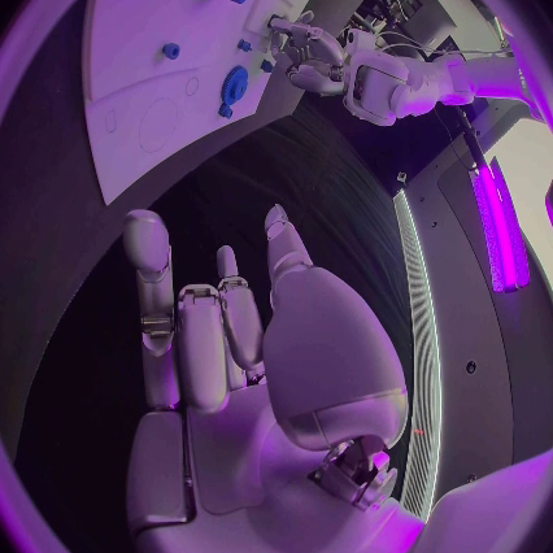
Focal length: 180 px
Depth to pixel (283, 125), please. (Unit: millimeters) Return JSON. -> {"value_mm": 1555}
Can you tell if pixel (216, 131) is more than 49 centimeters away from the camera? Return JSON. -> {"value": false}
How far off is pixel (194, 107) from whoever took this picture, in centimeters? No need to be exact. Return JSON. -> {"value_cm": 20}
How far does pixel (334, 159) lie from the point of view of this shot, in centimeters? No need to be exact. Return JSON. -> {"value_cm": 183}
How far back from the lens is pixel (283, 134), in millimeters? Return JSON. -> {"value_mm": 1441}
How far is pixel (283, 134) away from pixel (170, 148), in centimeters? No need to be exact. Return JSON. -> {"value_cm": 155}
